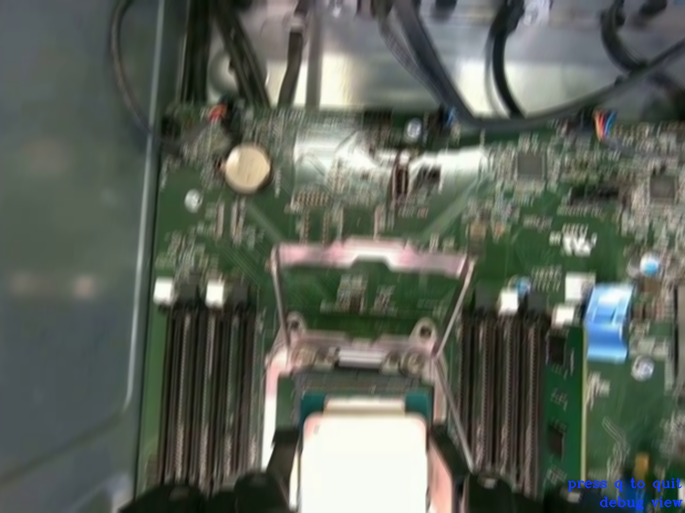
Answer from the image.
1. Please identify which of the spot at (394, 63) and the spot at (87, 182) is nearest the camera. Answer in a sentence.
Of the spot at (394, 63) and the spot at (87, 182), the shallower in depth is the spot at (87, 182).
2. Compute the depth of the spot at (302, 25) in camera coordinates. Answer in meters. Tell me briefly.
The spot at (302, 25) sits 0.210 m from the camera.
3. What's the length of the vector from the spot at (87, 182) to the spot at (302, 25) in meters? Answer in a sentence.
Measured in 3D, the distance from the spot at (87, 182) to the spot at (302, 25) is 0.126 m.
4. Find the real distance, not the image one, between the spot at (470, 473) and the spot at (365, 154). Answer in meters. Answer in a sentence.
The Euclidean distance from the spot at (470, 473) to the spot at (365, 154) measures 0.132 m.
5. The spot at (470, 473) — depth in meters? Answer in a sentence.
Seen from the camera, the spot at (470, 473) lies at a depth of 0.109 m.
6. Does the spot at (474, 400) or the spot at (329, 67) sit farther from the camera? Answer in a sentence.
Of the spot at (474, 400) and the spot at (329, 67), the camera is farther from the spot at (329, 67).
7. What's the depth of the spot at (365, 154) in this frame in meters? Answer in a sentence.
From where the picture was taken, the spot at (365, 154) is about 0.193 m away.
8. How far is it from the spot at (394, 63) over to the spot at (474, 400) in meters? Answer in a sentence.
Taking depth into account, the spot at (394, 63) and the spot at (474, 400) are 0.158 m apart.
